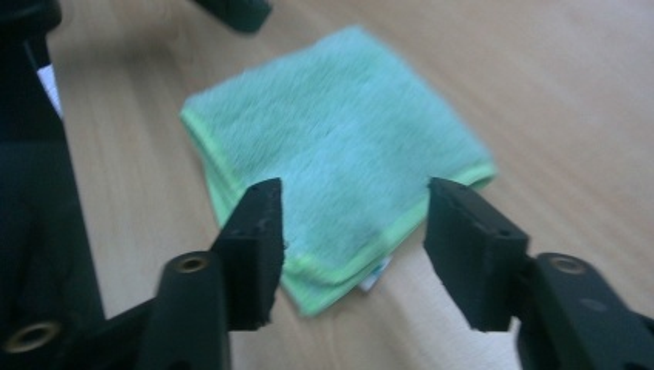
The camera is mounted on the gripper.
(1) Which one is closer to the lens, the surface at (176, 150) or the cloth seen at (347, 191), in this image? Tell me briefly.
Solution: The cloth seen at (347, 191), I think.
(2) For this image, determine the depth of the surface at (250, 281). Tell me briefly.
Solution: About 7 cm.
(3) What distance separates the surface at (247, 202) from the camera? Tell me briefly.
Solution: Close to 9 cm.
(4) Can you see whether the surface at (338, 26) or the surface at (596, 82) is farther from the camera? Tell me briefly.
Solution: The surface at (338, 26) is farther.
(5) nearer the camera? the surface at (306, 198) or the surface at (443, 327)
Tell me briefly.
Solution: the surface at (443, 327)
